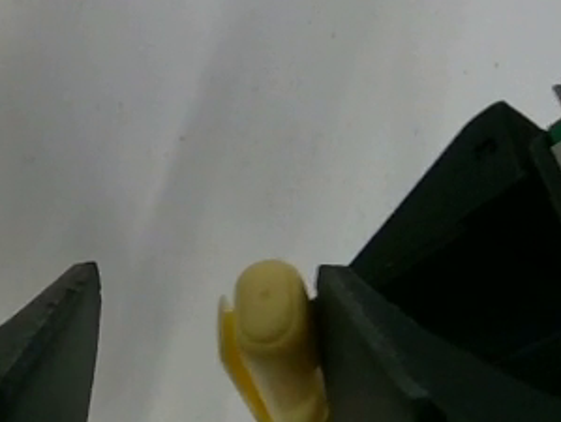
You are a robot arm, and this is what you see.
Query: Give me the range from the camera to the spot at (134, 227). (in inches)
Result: 10.0 inches.
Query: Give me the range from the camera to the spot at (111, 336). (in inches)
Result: 10.0 inches.
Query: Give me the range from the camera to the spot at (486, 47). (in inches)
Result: 17.7 inches.
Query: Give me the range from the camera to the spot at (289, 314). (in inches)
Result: 5.3 inches.
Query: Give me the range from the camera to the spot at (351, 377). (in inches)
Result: 4.3 inches.
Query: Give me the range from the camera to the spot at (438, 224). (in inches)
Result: 5.8 inches.
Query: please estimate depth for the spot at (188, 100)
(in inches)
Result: 10.4 inches.
